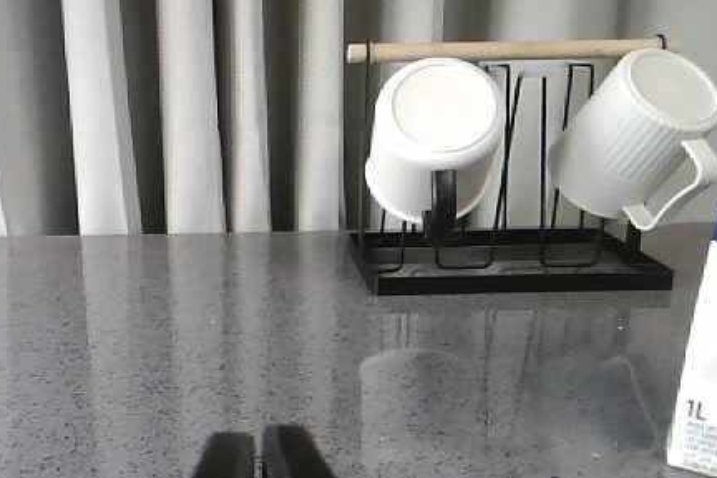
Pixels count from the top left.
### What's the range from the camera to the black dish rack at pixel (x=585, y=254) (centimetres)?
68.5

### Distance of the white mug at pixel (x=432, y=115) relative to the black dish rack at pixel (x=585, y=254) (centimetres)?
22.3

